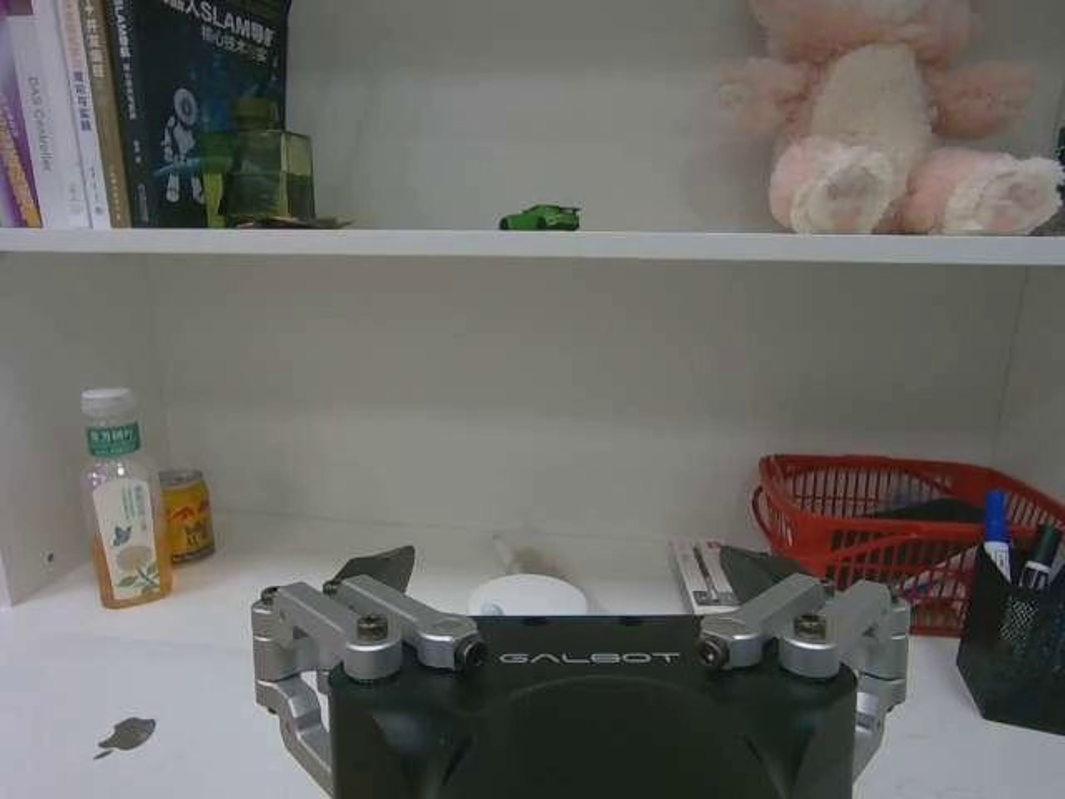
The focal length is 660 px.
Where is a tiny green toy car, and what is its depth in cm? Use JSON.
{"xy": [541, 218], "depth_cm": 56.3}
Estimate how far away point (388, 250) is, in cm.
48.1
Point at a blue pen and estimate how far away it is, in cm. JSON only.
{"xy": [997, 518], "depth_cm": 51.0}
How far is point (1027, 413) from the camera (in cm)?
63.8
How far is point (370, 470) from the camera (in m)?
0.791
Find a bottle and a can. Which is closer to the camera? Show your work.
Bottle: at (122, 518), depth ~ 59.2 cm
Can: at (185, 515), depth ~ 67.9 cm
Compare the depths: 59.2 < 67.9
Closer: bottle
